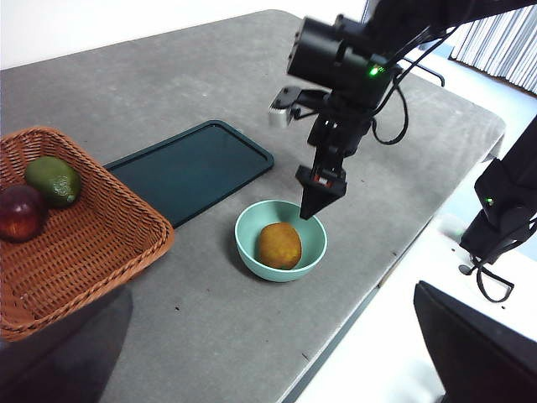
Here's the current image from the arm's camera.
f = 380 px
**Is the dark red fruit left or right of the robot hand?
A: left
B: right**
A: left

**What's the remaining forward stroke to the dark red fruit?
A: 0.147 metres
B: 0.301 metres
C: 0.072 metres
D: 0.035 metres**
B: 0.301 metres

